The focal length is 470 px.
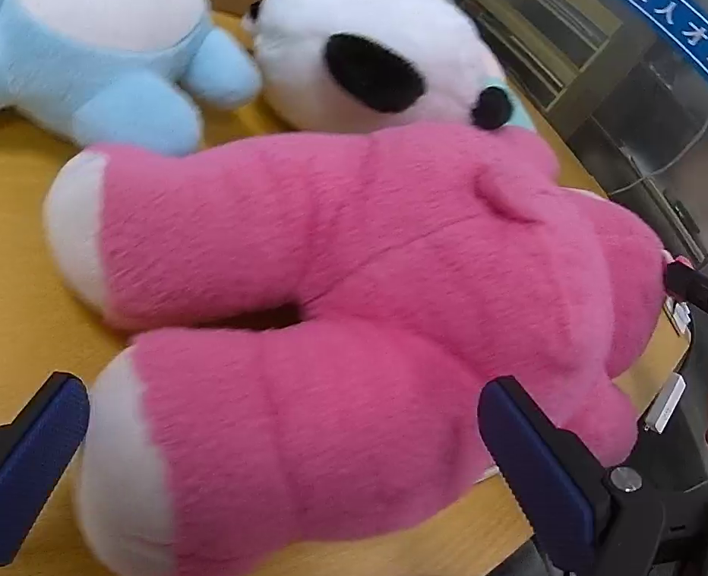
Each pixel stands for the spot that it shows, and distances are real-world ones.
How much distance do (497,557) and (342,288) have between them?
18.3 cm

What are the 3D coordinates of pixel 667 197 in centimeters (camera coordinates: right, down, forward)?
(63.2, -15.4, 76.4)

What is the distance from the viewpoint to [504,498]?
0.249 meters

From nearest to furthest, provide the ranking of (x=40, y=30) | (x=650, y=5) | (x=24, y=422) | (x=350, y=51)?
(x=24, y=422) < (x=40, y=30) < (x=350, y=51) < (x=650, y=5)

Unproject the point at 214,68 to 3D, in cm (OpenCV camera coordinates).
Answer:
(-7.3, -11.8, 22.2)

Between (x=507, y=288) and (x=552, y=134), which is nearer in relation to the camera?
(x=507, y=288)

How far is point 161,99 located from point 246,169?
0.068 metres

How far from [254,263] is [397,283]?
0.050 m

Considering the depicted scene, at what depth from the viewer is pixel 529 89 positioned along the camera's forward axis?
0.965 meters

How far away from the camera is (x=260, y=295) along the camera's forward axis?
16.9 cm

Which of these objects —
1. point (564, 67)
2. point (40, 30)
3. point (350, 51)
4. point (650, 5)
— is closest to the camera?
point (40, 30)

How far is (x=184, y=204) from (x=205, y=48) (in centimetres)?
12.5

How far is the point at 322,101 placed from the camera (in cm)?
25.2

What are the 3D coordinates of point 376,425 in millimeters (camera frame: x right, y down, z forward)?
(7, 40, 132)

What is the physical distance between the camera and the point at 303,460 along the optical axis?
0.123 m

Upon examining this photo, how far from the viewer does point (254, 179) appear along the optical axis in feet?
0.520

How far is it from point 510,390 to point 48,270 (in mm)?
190

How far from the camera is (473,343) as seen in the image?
0.505ft

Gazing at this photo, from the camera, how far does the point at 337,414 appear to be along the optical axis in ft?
0.424

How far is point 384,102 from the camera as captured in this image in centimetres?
24.2

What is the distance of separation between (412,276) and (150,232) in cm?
9.0

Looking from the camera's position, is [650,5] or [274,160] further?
[650,5]

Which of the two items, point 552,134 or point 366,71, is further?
point 552,134
